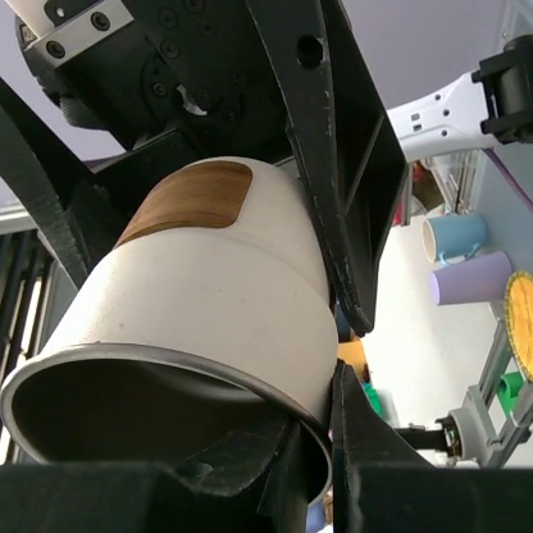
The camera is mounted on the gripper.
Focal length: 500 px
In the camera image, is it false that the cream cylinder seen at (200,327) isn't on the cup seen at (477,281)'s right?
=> No.
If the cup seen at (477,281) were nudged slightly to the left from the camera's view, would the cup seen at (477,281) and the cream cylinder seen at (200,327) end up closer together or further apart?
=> Closer together.
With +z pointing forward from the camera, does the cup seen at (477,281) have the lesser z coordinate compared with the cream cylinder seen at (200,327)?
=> No.
